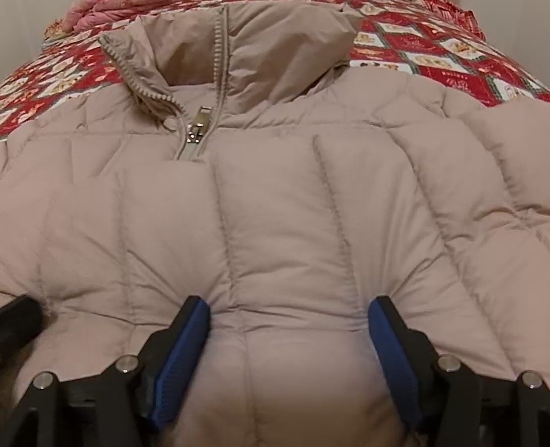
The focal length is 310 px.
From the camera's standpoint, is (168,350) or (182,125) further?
(182,125)

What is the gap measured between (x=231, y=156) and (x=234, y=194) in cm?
2.9

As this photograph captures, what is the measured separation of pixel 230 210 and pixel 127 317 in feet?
0.185

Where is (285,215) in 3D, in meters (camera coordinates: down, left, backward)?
(-0.003, -0.004, -0.114)

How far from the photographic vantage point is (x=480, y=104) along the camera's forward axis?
17.9cm

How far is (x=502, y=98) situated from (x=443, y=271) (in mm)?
298

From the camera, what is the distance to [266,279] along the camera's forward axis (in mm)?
107

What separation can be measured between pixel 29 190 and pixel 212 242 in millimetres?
137

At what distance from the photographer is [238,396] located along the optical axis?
84 mm

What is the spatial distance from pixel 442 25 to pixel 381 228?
0.714 metres

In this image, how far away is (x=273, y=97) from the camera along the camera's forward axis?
0.199m

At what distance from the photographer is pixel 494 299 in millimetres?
89

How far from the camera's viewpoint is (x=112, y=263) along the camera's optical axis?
0.107 meters

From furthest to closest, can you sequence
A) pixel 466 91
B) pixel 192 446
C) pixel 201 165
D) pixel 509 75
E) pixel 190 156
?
pixel 509 75, pixel 466 91, pixel 190 156, pixel 201 165, pixel 192 446

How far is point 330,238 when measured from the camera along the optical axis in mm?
110

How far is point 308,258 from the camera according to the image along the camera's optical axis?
0.357 feet

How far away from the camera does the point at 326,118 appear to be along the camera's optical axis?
179mm

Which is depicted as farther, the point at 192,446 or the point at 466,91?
the point at 466,91

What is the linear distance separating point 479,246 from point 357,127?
98 millimetres

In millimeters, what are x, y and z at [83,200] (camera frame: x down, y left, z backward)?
(-11, 92, -129)

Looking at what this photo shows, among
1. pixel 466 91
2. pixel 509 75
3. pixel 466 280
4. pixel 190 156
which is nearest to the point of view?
pixel 466 280

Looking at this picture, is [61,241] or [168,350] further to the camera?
[61,241]

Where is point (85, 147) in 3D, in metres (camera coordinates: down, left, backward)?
(-0.053, 0.133, -0.183)
